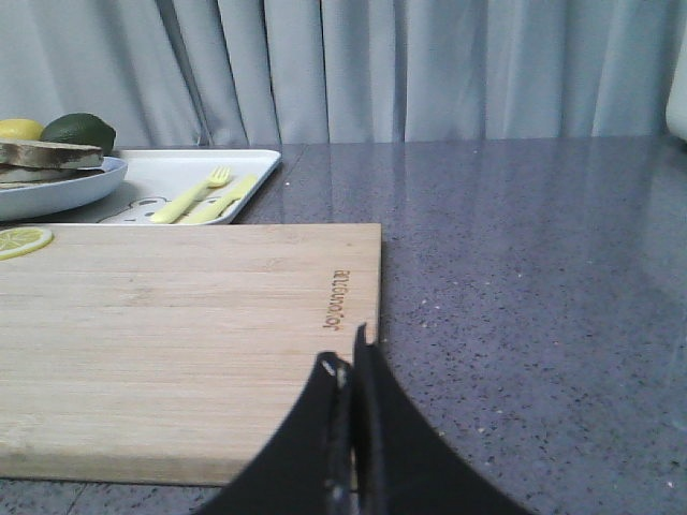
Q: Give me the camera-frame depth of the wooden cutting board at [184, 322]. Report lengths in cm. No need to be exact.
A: 29
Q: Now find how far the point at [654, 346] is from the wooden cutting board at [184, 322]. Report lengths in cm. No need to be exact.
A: 25
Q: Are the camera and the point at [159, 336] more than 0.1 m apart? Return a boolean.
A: True
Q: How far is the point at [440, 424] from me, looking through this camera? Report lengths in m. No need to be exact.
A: 0.23
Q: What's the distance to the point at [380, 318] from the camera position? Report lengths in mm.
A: 314
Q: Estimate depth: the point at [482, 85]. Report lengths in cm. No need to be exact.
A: 71
